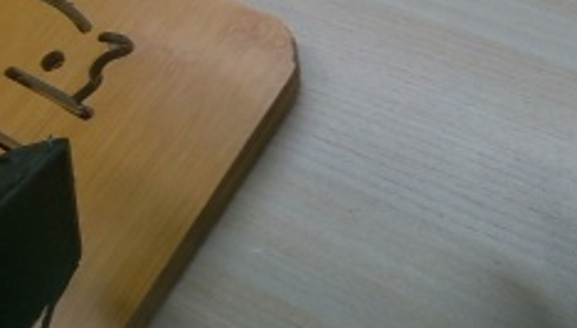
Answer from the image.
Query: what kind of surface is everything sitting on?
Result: pale wood-grain tabletop
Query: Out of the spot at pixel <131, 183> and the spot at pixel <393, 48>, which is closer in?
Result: spot at pixel <131, 183>
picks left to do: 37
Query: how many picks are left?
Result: 37 picks
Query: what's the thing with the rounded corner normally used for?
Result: It's normally used for cutting or serving food on.
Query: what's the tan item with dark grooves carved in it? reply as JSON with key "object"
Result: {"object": "wooden board"}
